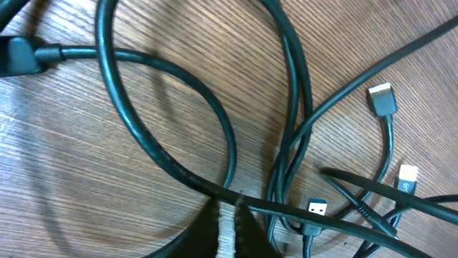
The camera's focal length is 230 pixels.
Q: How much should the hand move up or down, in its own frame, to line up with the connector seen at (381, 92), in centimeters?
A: 2.5cm up
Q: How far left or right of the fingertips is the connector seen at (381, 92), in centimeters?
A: 10.5cm to the right
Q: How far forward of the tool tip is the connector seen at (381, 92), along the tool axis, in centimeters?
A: About 8.2cm
